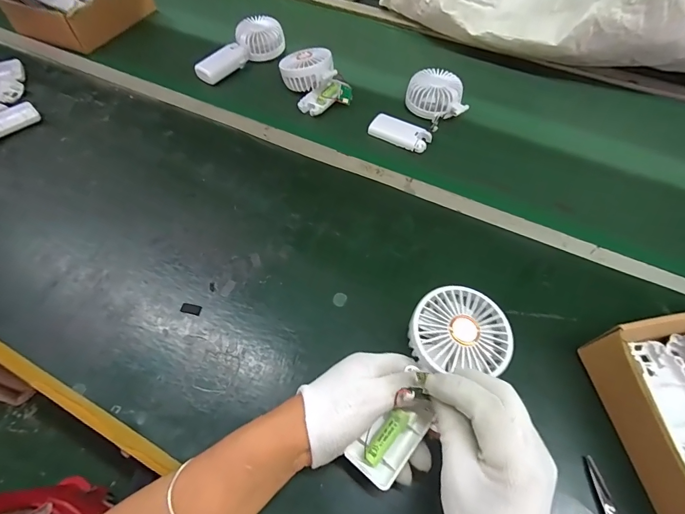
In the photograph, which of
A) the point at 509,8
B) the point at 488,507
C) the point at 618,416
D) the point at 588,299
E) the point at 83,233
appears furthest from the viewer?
the point at 509,8

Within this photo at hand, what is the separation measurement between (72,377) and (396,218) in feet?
1.304

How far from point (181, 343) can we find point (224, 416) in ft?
0.303

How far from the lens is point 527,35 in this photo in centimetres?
67.0

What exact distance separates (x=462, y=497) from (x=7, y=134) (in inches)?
29.58

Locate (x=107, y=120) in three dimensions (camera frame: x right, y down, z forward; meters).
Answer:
(-0.362, -0.210, 0.571)

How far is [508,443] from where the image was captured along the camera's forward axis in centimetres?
23.3

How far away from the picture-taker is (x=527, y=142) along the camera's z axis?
608mm

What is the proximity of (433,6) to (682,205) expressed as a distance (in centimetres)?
54.0

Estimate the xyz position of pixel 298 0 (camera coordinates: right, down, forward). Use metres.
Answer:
(-0.097, -0.559, 0.809)

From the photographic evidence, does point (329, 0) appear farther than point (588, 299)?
Yes

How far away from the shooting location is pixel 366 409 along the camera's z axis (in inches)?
11.27

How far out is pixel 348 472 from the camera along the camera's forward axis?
1.084 ft

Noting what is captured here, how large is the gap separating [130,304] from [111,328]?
3.2 cm

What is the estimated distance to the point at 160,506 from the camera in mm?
281

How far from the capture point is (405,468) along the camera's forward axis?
30.3 cm

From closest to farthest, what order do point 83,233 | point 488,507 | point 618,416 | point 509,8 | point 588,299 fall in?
point 488,507
point 618,416
point 588,299
point 83,233
point 509,8

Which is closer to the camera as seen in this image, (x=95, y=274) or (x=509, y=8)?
(x=95, y=274)

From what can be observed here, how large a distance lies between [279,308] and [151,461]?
18.9 cm

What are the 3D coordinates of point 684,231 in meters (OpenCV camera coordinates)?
(0.508, -0.038, 0.551)

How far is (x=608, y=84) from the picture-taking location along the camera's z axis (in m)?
0.694

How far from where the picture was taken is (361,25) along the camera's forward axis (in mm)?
779

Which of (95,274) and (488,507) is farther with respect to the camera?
(95,274)
